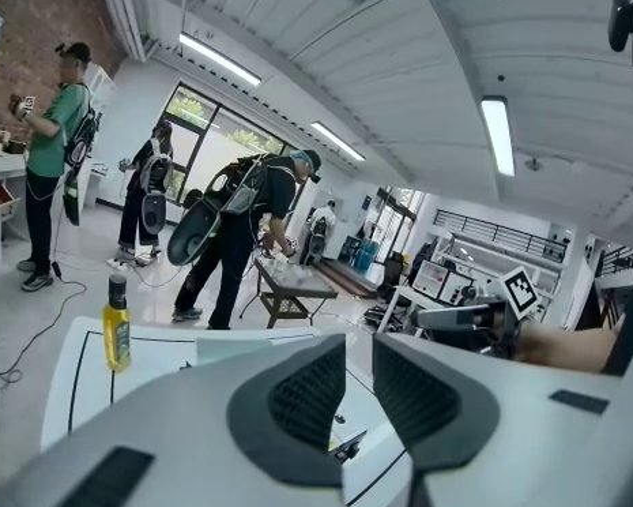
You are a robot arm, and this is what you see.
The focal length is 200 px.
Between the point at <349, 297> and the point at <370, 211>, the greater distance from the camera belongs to the point at <370, 211>.
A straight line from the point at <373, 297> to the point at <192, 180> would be 13.6 feet long.
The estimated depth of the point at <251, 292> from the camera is 8.4 feet.
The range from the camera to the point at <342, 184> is 15.0 feet.
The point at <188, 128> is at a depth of 10.6 feet.
